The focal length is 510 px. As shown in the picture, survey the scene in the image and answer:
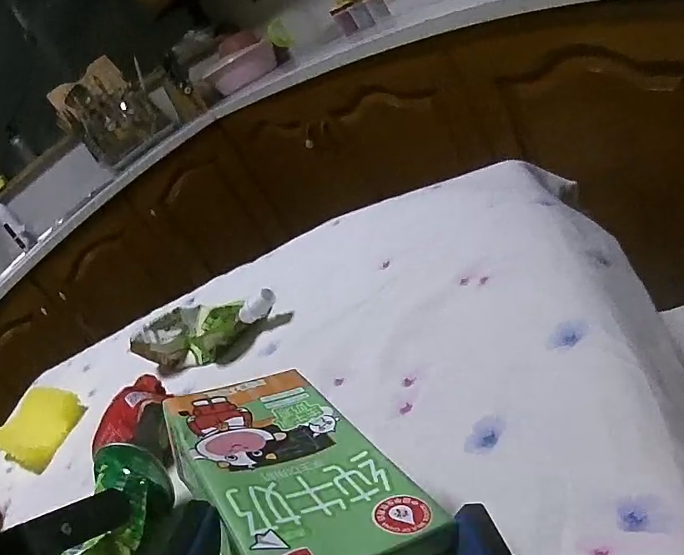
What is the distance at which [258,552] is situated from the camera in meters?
0.10

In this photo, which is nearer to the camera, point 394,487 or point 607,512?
point 394,487

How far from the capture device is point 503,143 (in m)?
0.83

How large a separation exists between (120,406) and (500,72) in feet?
2.32

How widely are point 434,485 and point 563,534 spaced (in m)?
0.06

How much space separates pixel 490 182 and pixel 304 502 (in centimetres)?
34.3

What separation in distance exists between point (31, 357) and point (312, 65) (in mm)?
1053

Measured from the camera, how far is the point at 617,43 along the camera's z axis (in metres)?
0.55

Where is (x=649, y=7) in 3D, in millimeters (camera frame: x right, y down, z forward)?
(368, -353, 485)

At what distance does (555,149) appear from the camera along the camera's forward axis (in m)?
0.75

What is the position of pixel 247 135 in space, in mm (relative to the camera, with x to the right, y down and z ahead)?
(-267, -419, 1436)

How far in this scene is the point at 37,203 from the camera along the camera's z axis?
163.1cm

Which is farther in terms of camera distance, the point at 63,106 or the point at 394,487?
the point at 63,106

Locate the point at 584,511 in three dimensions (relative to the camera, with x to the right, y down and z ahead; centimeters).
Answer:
(8.7, 7.9, 15.3)

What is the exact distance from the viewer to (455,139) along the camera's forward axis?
0.90m

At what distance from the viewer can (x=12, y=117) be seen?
5.400 feet

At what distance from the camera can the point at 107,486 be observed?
9.26 inches

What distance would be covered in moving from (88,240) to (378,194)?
81.1cm

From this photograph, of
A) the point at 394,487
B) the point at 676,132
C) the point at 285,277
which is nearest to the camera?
the point at 394,487

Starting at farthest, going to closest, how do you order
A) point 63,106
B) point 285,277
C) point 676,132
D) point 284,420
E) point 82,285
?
point 63,106 > point 82,285 > point 676,132 > point 285,277 > point 284,420

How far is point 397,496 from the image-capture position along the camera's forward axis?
11.5 centimetres

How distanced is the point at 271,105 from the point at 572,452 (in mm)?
1225

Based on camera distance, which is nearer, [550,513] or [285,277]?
[550,513]
